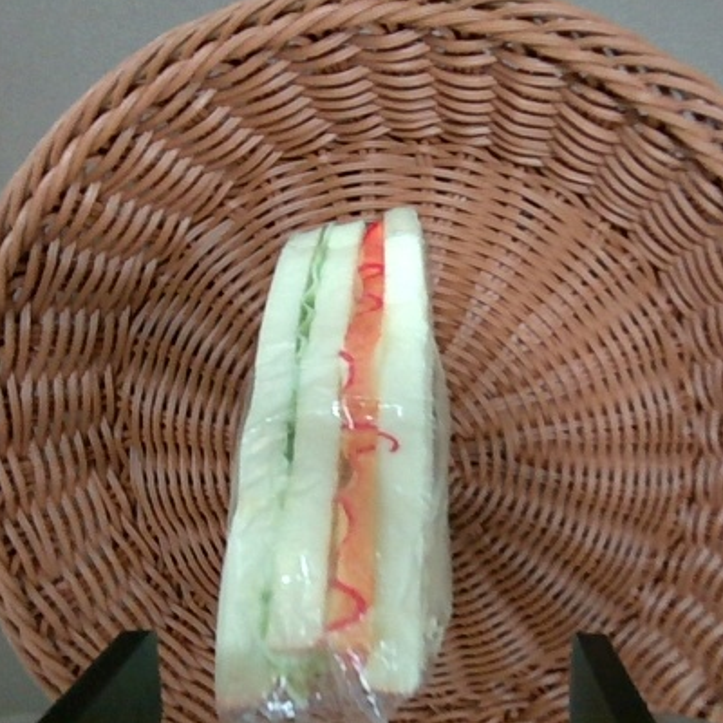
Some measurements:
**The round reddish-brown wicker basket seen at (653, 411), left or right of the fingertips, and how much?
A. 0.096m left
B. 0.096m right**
B

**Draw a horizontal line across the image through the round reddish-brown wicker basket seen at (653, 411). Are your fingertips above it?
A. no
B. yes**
A

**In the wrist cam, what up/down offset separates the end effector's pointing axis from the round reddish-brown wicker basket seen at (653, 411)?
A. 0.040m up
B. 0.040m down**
A

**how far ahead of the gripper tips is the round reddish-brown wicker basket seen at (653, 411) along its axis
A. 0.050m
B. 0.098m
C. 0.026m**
B

